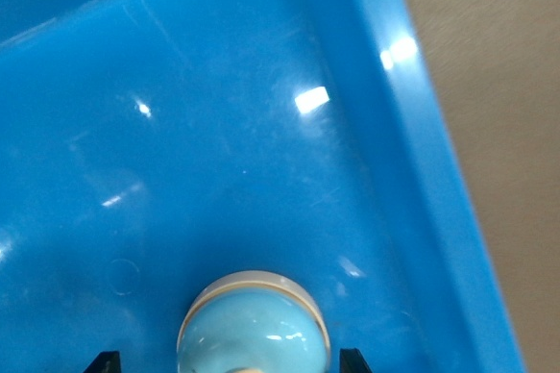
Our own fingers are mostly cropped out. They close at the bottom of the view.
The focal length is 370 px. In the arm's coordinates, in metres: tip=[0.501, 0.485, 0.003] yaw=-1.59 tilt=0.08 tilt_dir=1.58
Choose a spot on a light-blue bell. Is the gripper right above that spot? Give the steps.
Light-blue bell: pixel (254, 365)
Going straight down, the gripper lands at: (230, 357)
Error right in the picture ≈ 0.013 m
Error up in the picture ≈ 0.011 m (measured in the arm's xy plane; from this camera angle, the point appears below the landing spot)
Picture right, in the arm's axes = (cos(yaw), sin(yaw)) = (cos(-1.59), sin(-1.59)) = (-0.019, -1.000)
Picture up, in the arm's axes = (-sin(yaw), cos(yaw)) = (1.000, -0.019)
Move = error right × picture right + error up × picture up = 0.013 × (-0.019, -1.000) + 0.011 × (1.000, -0.019) = (0.011, -0.013) m
Target = tip + move = (0.501, 0.485) + (0.011, -0.013) = (0.512, 0.472) m
Length of the move = √(0.011² + (-0.013)²) = 0.017 m
Lined up (within 0.02 m)? 0.017 < 0.02, so yes
